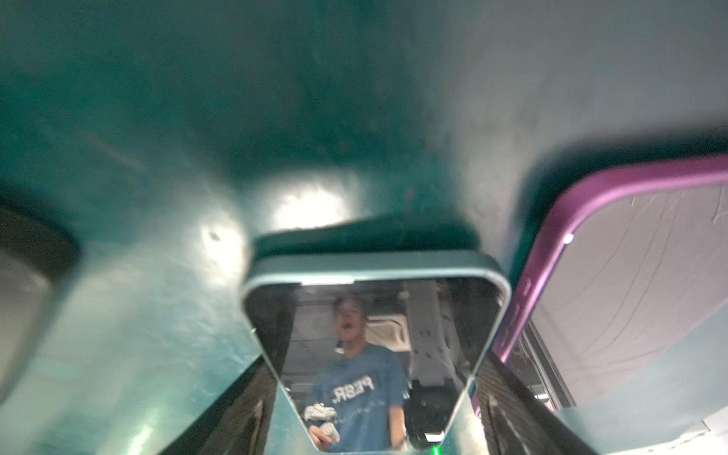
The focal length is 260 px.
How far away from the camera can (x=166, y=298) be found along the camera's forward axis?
72mm

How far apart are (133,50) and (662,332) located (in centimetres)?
17.9

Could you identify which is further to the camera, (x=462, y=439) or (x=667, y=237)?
(x=462, y=439)

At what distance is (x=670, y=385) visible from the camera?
0.557ft

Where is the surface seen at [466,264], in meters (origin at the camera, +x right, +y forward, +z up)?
(0.022, 0.062, -0.010)

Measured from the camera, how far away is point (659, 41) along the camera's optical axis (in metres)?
0.047

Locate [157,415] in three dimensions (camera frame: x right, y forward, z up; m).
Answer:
(-0.099, 0.114, -0.082)

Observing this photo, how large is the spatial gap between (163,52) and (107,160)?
0.024 m

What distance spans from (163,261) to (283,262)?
31 millimetres

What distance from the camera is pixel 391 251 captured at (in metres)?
0.071

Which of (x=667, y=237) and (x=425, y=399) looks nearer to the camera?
(x=667, y=237)

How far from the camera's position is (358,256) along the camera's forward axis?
0.063 meters

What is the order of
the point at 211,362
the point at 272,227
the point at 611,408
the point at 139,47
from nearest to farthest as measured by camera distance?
the point at 139,47, the point at 272,227, the point at 211,362, the point at 611,408

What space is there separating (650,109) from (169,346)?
14.5 centimetres

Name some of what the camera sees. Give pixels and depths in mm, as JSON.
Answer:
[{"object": "purple-cased phone", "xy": [614, 276], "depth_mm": 76}]

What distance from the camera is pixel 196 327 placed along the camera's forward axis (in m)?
0.081

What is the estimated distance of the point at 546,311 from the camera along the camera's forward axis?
8.4cm

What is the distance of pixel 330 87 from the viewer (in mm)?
45
